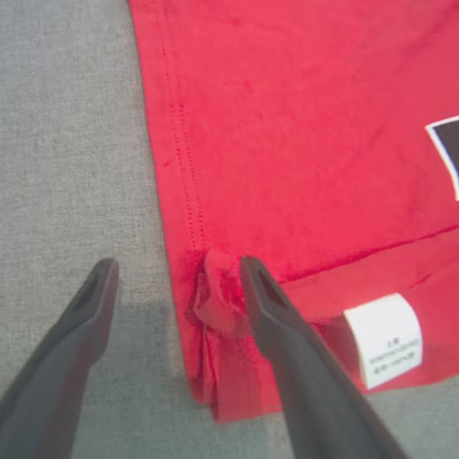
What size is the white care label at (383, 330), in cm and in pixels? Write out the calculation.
Physical size ~ 2.9 cm
Edges: (373, 300), (398, 375)
Size in pixels = sqrt((398 - 373)**2 + (375 - 300)**2) = 79 px
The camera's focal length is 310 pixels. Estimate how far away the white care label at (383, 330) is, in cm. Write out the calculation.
Depth = focal length * physical size / size in pixels = 310 * 2.9 / 79 = 11.4 cm
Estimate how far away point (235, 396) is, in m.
0.127
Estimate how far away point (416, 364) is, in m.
0.119
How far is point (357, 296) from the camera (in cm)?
12.8
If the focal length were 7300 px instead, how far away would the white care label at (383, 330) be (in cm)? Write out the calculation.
Depth = focal length * physical size / size in pixels = 7300 * 2.9 / 79 = 268.0 cm
